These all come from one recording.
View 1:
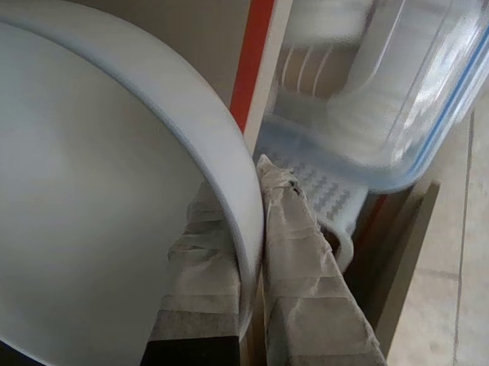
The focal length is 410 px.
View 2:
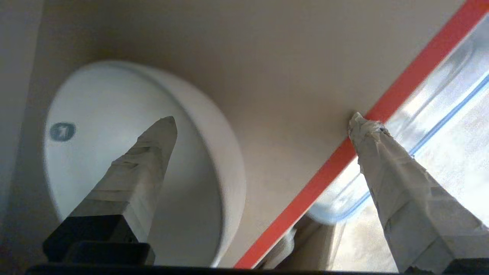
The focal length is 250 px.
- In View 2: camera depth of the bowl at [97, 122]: 14.7 cm
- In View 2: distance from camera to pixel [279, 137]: 14.9 cm
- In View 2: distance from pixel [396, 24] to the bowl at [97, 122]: 16.9 cm
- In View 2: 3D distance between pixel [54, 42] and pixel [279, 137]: 22.3 cm
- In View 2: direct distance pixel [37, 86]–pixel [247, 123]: 23.0 cm
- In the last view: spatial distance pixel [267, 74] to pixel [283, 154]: 4.8 cm
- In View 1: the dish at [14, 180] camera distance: 14.1 cm
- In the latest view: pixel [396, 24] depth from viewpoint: 11.6 cm
